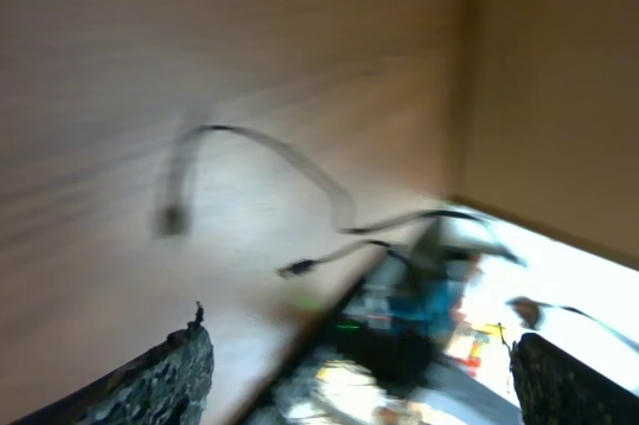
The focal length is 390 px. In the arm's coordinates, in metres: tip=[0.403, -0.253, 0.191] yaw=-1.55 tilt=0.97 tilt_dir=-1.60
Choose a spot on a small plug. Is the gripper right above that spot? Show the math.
Small plug: at (302, 266)
Spot straight below the gripper: (38, 165)
Offset right in the picture ≈ 0.204 m
Offset up in the picture ≈ -0.196 m
Picture right, in the arm's axes = (cos(yaw), sin(yaw)) = (cos(-1.55), sin(-1.55)) = (0.021, -1.000)
Picture up, in the arm's axes = (-sin(yaw), cos(yaw)) = (1.000, 0.021)
Move = offset right × picture right + offset up × picture up = 0.204 × (0.021, -1.000) + (-0.196) × (1.000, 0.021) = (-0.192, -0.208) m
New position = tip + move = (0.403, -0.253) + (-0.192, -0.208) = (0.211, -0.461) m
Length of the move = √((-0.192)² + (-0.208)²) = 0.283 m
Lined up (within 0.02 m)? 0.283 ≥ 0.02, so no
